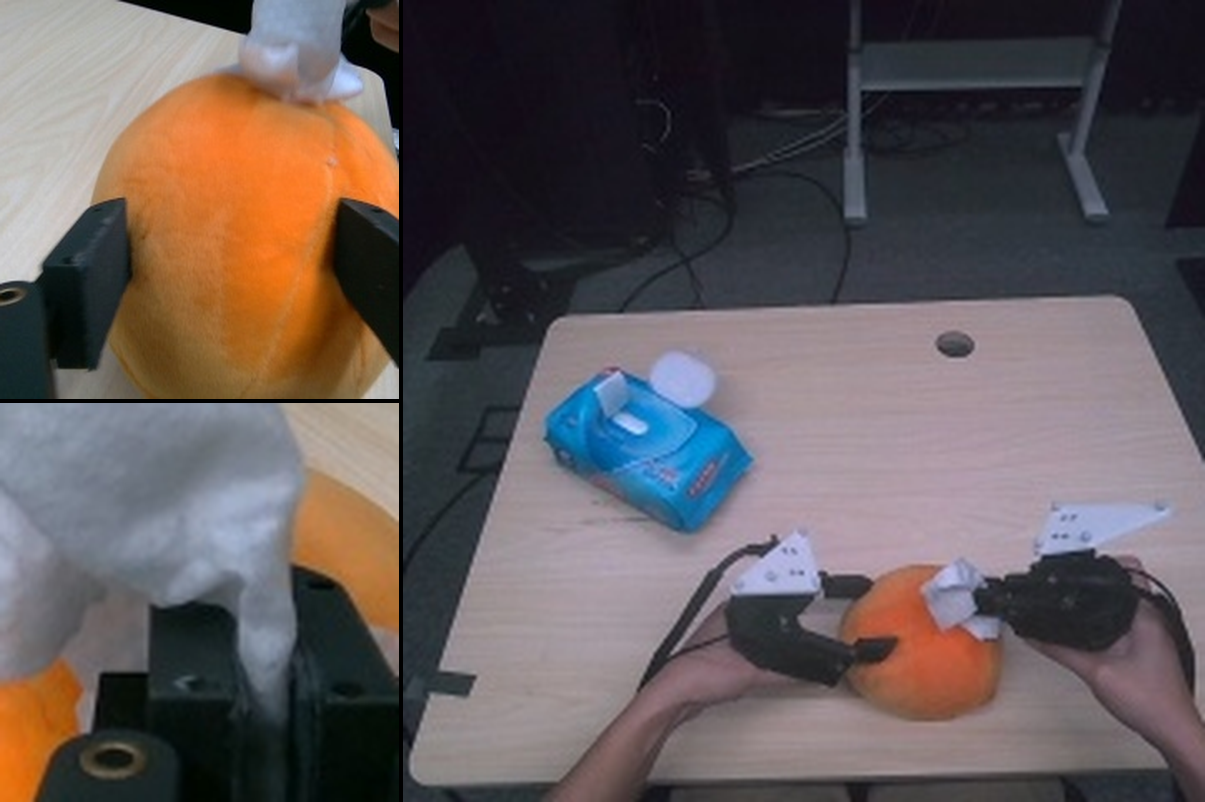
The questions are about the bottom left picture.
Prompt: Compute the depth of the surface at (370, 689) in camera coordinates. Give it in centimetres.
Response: 7.8 cm

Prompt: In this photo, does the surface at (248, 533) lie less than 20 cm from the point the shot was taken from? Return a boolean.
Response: true

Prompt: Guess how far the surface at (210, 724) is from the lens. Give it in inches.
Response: 3.0 in

